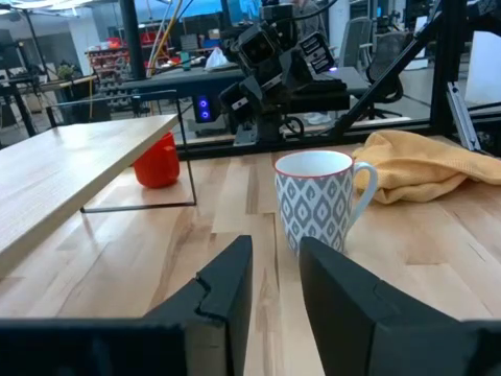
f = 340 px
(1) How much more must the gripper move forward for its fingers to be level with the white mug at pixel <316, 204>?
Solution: Around 20.0cm forward.
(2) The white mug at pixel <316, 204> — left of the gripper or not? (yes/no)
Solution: no
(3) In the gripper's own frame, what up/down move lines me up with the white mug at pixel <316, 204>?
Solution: Move the gripper 6.4cm down.
